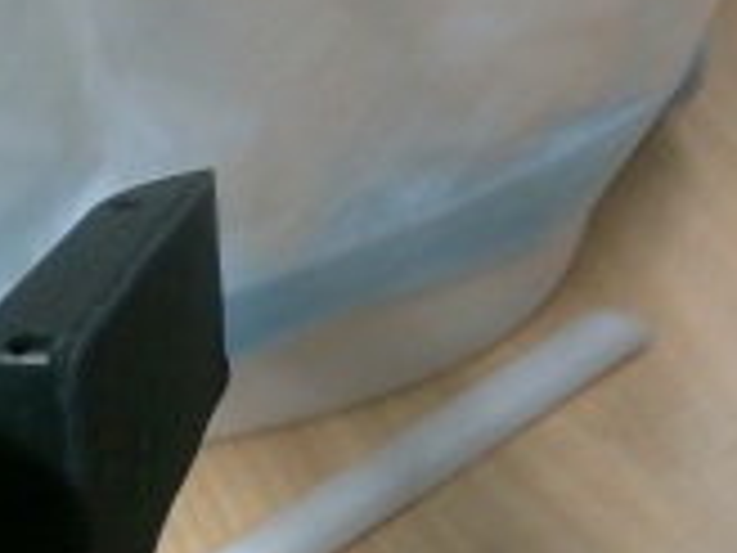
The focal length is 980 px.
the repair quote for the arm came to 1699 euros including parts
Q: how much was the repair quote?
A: 1699 euros
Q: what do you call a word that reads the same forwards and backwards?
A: it's called a palindrome, like 'level'.
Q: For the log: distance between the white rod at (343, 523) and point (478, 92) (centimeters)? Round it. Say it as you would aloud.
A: Nine centimetres.
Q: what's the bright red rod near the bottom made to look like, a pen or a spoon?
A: the rod isn't red, it's a pale whitish grey, and it looks more like a pen than a spoon.
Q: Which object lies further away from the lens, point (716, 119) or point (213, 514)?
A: Point (716, 119).
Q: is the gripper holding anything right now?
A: it doesn't look like it's holding anything in view, though its dark part overlaps the big pale object.
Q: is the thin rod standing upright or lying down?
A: it's lying down on the wood-look surface.
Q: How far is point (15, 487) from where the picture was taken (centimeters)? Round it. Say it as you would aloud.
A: Seven centimetres.
